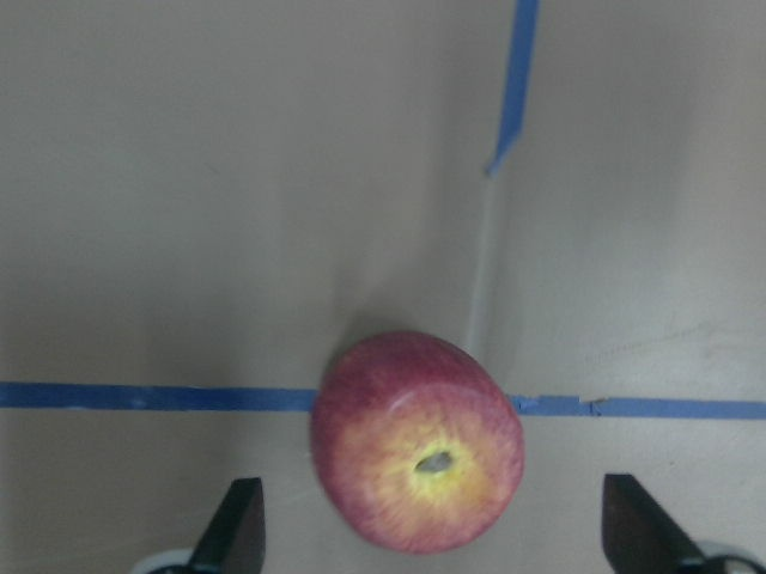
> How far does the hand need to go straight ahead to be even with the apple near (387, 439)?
~1.9 in.
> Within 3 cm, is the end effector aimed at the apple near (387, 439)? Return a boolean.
True
